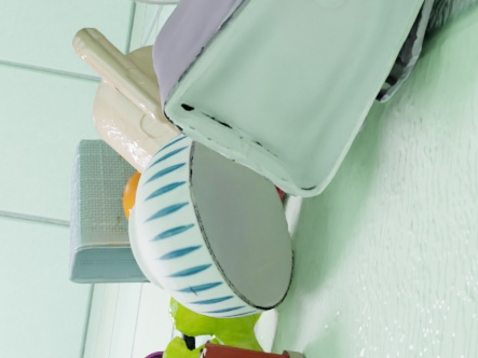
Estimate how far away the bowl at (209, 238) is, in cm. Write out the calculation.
Opposite edges: (207, 147), (207, 316)
Physical size ≈ 10.1 cm
Apparent size = 316 − 147 = 169 px
Focal length ≈ 990 px
Distance = focal length × physical size / apparent size = 990 × 10.1 / 169 = 59.2 cm
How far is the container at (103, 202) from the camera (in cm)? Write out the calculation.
Opposite edges: (102, 140), (102, 283)
Physical size ≈ 13.0 cm
Apparent size = 283 − 140 = 143 px
Distance = focal length × physical size / apparent size = 990 × 13.0 / 143 = 90.0 cm
